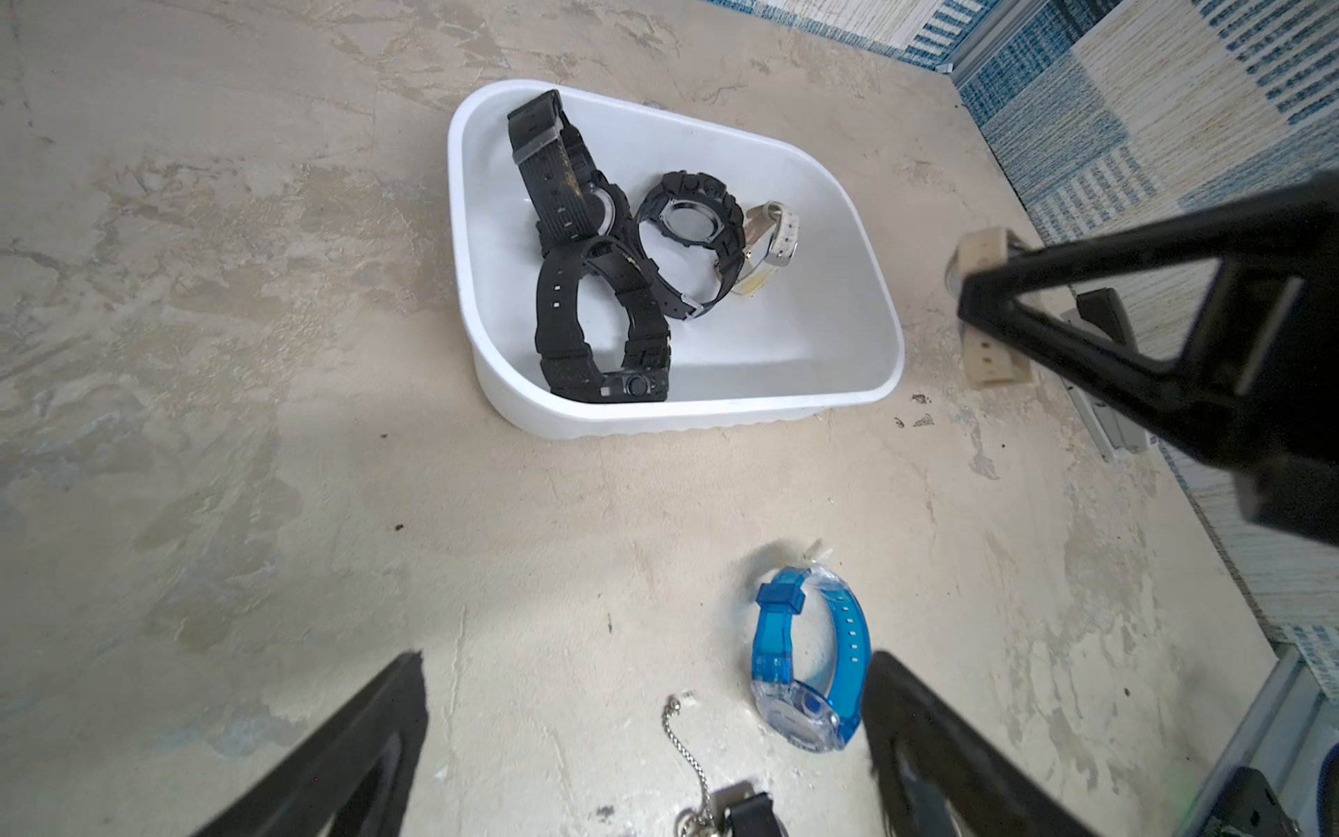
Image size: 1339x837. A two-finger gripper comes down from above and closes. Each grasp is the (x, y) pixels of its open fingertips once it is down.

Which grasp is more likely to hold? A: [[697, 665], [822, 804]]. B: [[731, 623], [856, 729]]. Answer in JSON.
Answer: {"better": "B", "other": "slips"}

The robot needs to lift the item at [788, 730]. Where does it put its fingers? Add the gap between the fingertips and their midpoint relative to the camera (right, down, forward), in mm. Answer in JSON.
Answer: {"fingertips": [[793, 552], [806, 763]], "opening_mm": 90, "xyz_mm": [78, 116, 237]}

